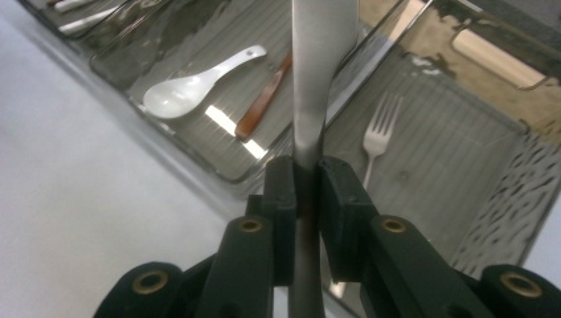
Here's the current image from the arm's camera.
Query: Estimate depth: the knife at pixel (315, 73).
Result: 8.6 centimetres.
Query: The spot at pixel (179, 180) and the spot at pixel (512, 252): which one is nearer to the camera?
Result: The spot at pixel (512, 252).
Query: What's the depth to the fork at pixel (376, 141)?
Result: 27.9 centimetres.
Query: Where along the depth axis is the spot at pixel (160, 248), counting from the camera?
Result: 25.0 centimetres.
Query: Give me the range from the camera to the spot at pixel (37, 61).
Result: 30.5 centimetres.
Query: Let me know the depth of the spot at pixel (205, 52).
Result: 31.2 centimetres.
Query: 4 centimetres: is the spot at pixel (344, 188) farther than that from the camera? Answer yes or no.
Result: Yes.
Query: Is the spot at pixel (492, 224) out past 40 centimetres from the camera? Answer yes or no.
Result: No.
